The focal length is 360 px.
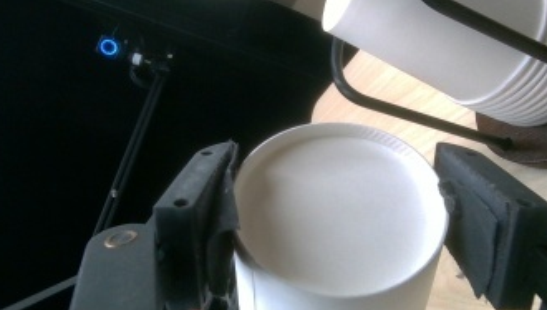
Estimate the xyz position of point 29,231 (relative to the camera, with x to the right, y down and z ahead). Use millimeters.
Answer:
(-716, 223, 1122)

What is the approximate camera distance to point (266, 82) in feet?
4.689

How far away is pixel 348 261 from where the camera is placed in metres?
0.079

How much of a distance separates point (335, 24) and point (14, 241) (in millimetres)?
1260

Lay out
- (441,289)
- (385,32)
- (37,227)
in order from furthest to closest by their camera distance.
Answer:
(37,227)
(441,289)
(385,32)

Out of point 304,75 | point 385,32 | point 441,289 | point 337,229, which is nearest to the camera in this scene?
point 337,229

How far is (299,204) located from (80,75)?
1.355m

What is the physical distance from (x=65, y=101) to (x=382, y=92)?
1.134 m

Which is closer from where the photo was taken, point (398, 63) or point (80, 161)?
point (398, 63)

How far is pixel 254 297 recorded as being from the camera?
85 millimetres

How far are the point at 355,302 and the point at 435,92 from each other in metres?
0.298

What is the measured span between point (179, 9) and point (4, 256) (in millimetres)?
965

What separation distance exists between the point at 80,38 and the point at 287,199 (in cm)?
140.7

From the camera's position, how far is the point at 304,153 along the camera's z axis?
0.109m

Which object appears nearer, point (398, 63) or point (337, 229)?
point (337, 229)

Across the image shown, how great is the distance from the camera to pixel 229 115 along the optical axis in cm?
137.6

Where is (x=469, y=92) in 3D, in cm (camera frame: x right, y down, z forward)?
(10.7, -3.4, 18.6)

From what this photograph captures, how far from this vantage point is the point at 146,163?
1.221 metres

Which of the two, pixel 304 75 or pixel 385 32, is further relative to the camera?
pixel 304 75

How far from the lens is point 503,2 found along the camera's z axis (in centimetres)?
15.4

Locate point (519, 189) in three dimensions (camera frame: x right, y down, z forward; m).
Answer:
(0.051, 0.007, 0.071)

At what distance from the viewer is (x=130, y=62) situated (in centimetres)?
129.3

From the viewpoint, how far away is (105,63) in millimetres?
1273
